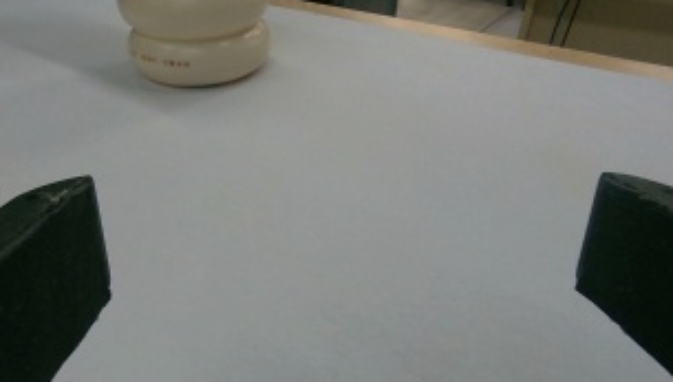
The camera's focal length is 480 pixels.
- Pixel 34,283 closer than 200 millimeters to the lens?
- yes
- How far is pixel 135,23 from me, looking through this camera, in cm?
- around 31.1 centimeters
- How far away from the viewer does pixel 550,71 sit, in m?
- around 0.374 meters
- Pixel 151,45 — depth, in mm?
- around 315 millimeters
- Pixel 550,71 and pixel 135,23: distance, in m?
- around 0.302 meters
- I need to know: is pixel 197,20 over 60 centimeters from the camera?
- no
